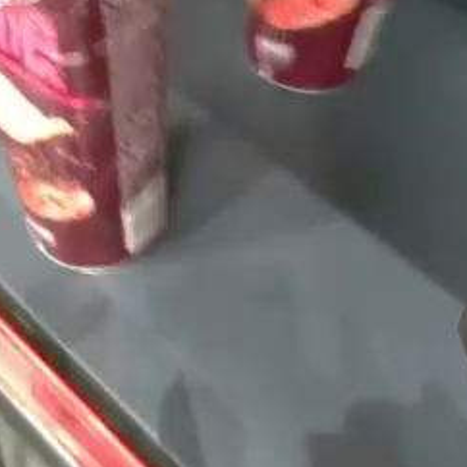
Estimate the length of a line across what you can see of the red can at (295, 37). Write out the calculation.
Real span: about 6.7 cm
Edges: (247, 37), (375, 37)
Span in the image = 375 - 247 = 128 px
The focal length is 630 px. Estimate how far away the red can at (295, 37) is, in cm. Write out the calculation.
Distance = focal length * real span / span in the image = 630 * 6.7 / 128 = 33.0 cm
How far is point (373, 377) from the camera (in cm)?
27.6
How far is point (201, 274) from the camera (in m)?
0.30
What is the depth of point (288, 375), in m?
0.28
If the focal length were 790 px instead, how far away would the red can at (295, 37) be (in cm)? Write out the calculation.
Distance = focal length * real span / span in the image = 790 * 6.7 / 128 = 41.4 cm
